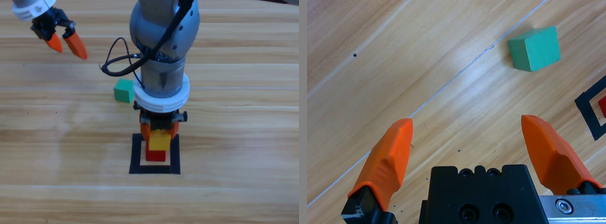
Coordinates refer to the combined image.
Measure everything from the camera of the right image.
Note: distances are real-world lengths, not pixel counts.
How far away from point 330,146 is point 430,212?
234 millimetres

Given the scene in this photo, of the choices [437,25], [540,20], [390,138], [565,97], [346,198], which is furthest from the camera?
[565,97]

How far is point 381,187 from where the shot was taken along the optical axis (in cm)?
8.6

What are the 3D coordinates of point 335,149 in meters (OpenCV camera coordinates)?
(-0.159, 0.048, 0.240)

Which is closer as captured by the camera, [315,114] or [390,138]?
[390,138]

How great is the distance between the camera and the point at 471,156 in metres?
0.286

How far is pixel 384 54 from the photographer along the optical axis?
21.5 cm

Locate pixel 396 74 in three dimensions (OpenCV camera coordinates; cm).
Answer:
(-7.3, -4.7, 22.5)

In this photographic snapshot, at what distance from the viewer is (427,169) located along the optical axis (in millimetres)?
279

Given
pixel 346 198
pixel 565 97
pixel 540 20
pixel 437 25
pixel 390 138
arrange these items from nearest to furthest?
pixel 390 138 < pixel 437 25 < pixel 540 20 < pixel 346 198 < pixel 565 97

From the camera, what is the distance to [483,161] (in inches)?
11.58

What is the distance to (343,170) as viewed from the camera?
252 mm

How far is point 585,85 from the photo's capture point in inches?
11.24

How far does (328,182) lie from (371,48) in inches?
7.67

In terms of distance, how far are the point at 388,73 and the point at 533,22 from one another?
0.195 m

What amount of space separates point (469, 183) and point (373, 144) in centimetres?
21.2

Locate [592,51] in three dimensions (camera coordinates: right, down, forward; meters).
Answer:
(0.201, -0.092, 0.268)

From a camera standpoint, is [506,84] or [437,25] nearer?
[437,25]

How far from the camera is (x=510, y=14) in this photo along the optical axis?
22.8 centimetres

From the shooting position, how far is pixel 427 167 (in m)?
0.277

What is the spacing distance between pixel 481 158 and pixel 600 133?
0.736 feet

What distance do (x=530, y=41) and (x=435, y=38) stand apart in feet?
0.357

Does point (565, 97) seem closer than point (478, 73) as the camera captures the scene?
No
